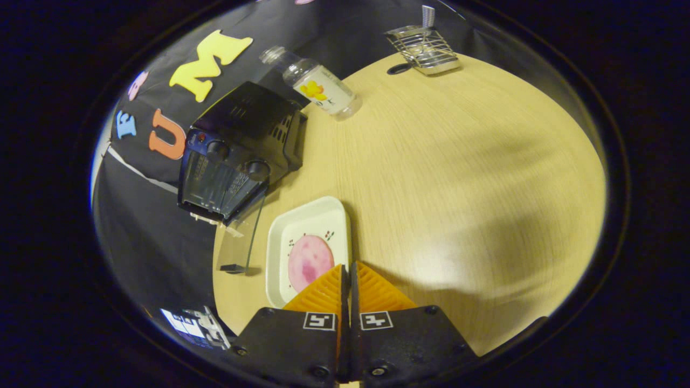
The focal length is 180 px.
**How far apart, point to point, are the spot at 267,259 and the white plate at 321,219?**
About 0.11 metres.

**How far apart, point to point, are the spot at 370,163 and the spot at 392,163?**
About 0.03 metres.

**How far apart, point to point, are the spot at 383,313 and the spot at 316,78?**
About 0.28 metres.

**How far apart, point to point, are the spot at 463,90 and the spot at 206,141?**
About 0.35 metres.

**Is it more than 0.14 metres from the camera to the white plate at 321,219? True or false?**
True.

